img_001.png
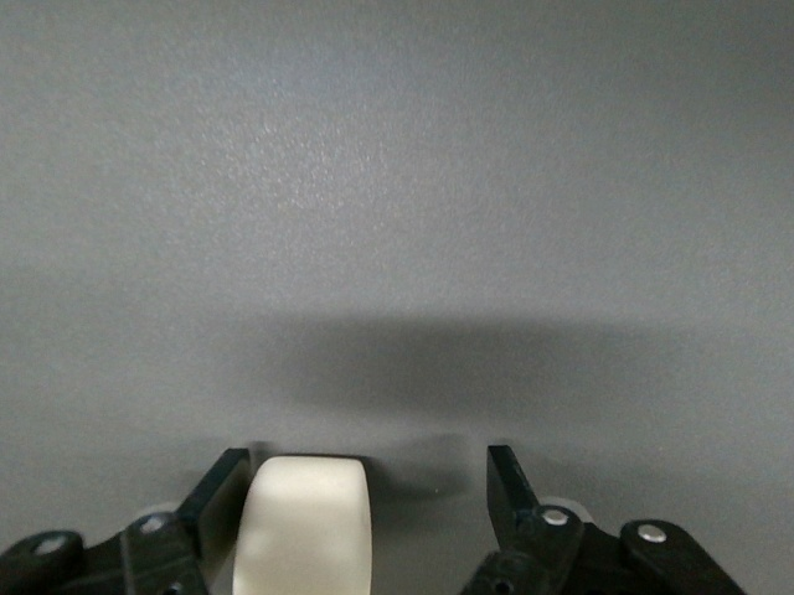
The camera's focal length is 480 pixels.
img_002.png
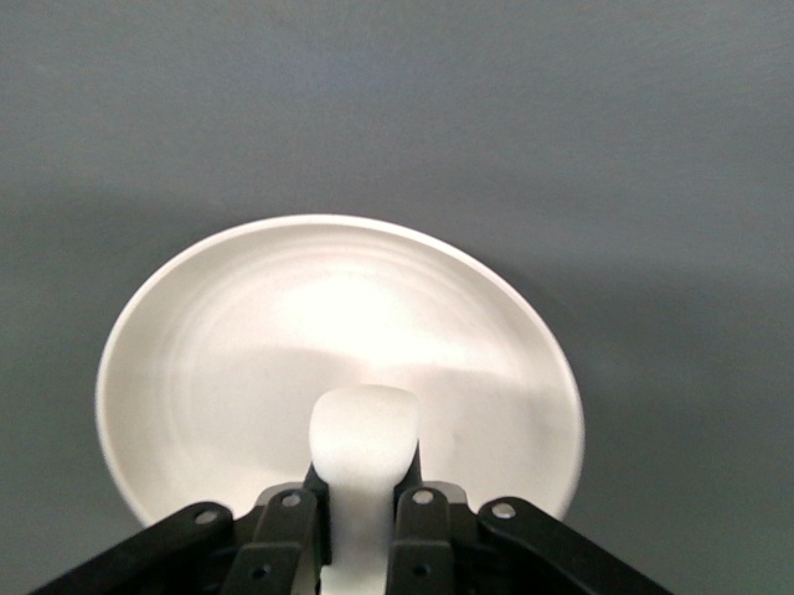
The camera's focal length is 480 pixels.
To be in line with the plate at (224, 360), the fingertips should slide 6.4 cm left.
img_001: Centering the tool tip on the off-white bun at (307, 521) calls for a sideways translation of 1.5 cm left.
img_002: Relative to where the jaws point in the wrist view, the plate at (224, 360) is 3.5 cm up.
